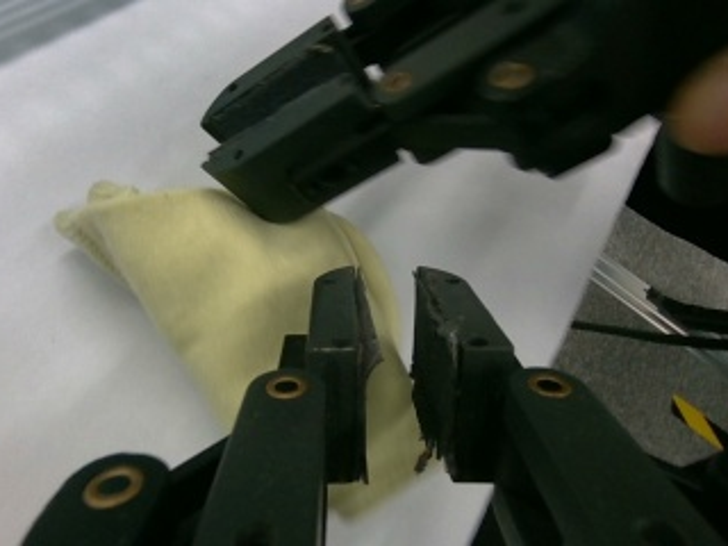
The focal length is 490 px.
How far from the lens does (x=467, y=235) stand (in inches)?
6.91

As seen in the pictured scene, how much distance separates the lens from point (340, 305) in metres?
0.08

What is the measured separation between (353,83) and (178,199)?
0.136 feet

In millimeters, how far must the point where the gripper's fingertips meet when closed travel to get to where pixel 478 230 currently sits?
77

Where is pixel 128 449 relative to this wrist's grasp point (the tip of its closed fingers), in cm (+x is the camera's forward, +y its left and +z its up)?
(0.2, 6.3, -3.6)

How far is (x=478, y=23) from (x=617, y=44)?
0.91 inches

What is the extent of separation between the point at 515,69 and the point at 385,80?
0.078ft

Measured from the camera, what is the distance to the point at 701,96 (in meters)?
0.08

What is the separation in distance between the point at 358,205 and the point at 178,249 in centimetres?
7.8

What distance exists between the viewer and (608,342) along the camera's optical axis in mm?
984

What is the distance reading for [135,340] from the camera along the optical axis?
12.6 cm

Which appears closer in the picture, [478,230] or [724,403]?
[478,230]

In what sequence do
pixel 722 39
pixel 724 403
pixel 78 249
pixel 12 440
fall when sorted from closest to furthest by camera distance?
pixel 722 39
pixel 12 440
pixel 78 249
pixel 724 403

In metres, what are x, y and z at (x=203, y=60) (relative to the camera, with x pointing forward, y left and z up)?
(0.175, 0.058, 0.077)

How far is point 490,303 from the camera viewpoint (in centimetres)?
16.5

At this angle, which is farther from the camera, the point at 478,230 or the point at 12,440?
the point at 478,230

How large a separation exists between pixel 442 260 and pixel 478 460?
0.10 meters

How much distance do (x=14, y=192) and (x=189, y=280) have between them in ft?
0.24

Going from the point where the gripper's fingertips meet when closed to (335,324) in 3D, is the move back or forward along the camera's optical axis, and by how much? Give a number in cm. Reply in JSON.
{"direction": "back", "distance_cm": 3.7}

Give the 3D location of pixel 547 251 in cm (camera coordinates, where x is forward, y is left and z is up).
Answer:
(18.3, -6.7, 0.8)

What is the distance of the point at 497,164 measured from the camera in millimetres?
195

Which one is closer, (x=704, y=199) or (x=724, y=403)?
(x=704, y=199)

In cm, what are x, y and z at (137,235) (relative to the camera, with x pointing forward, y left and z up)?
(10.4, 4.9, 0.8)

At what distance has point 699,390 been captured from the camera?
99.7 cm

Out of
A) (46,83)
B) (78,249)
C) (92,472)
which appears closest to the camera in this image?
(92,472)

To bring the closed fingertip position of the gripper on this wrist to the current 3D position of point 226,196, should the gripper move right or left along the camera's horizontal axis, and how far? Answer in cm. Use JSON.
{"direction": "left", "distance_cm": 3.5}

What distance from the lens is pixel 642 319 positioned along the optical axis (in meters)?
1.05
